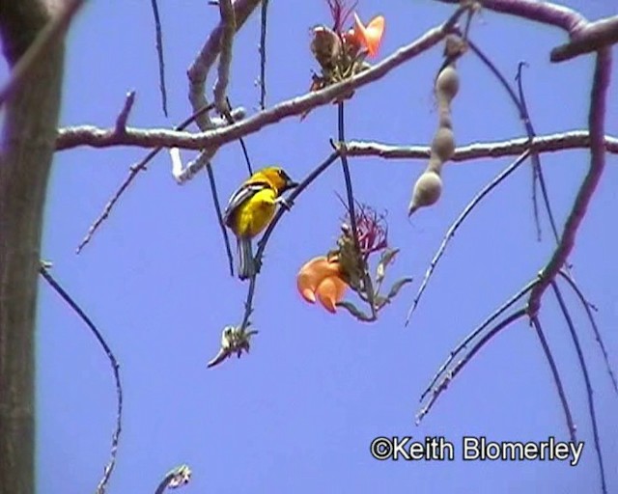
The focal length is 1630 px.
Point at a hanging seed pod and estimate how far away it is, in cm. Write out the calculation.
Position in the image: (444, 128)
Opposite edges: (423, 205), (458, 38)
Span in pixels = √((458 − 423)² + (205 − 38)²) = 171 px
Actual span ≈ 22.9 cm
Depth = focal length × actual span / span in pixels = 1630 × 22.9 / 171 = 218.3 cm
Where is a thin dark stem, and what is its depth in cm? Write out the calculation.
Position in the image: (351, 204)
Opposite edges: (337, 105), (372, 319)
Span in pixels = √((372 − 337)² + (319 − 105)²) = 217 px
Actual span ≈ 39.5 cm
Depth = focal length × actual span / span in pixels = 1630 × 39.5 / 217 = 296.7 cm
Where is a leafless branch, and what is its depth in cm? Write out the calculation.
Position in the image: (255, 119)
Opposite edges: (58, 148), (446, 32)
Span in pixels = √((446 − 58)² + (148 − 32)²) = 405 px
Actual span ≈ 60.7 cm
Depth = focal length × actual span / span in pixels = 1630 × 60.7 / 405 = 244.3 cm
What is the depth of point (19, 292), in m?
1.80
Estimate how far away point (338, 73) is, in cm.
333.6
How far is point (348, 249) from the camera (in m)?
3.35
